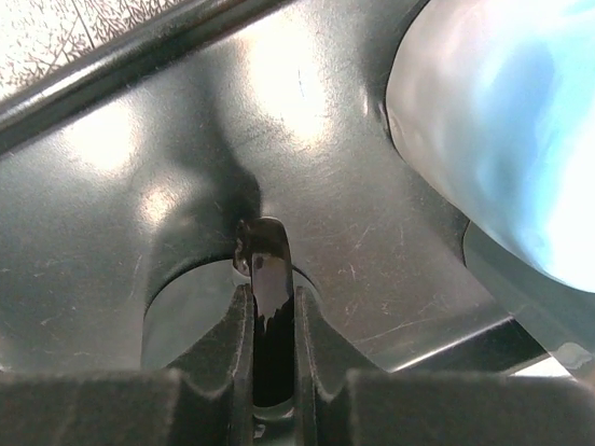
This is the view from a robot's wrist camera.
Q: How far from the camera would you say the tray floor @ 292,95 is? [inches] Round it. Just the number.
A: 6
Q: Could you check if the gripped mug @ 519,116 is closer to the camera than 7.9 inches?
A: yes
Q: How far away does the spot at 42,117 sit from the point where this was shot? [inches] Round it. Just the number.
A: 5
